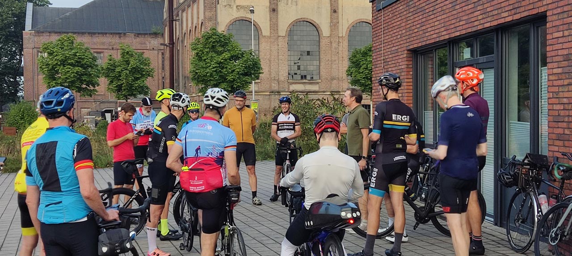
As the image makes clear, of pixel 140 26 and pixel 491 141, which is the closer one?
pixel 491 141

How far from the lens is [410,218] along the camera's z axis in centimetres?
985

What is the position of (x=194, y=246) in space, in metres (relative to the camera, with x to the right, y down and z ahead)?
(-1.18, 1.54, 8.18)

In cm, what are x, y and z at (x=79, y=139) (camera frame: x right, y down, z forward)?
(-140, 8, 428)

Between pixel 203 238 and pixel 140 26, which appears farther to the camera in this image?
pixel 140 26

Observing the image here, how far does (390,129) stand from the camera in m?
7.11

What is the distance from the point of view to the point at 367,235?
22.6ft

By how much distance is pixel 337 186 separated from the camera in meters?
5.12

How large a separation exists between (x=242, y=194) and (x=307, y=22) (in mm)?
39039

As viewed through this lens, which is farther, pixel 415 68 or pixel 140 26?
pixel 140 26

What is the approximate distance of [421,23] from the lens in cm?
1124

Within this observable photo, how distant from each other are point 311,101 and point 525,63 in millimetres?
17760

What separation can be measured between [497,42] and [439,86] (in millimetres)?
3569

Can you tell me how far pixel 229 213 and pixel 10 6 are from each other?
79.3 metres

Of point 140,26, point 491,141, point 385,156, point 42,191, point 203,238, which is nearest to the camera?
point 42,191

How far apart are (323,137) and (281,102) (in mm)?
6696

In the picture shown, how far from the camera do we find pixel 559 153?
743 centimetres

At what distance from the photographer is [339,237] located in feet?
17.2

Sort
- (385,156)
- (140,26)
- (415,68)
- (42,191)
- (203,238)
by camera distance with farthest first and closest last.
(140,26) > (415,68) > (385,156) > (203,238) > (42,191)

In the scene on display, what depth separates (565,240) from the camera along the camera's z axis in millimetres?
6605

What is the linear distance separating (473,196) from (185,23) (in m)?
54.1

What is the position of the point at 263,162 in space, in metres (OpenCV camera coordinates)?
(-0.76, 1.20, 21.81)

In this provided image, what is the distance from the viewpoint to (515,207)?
785 cm
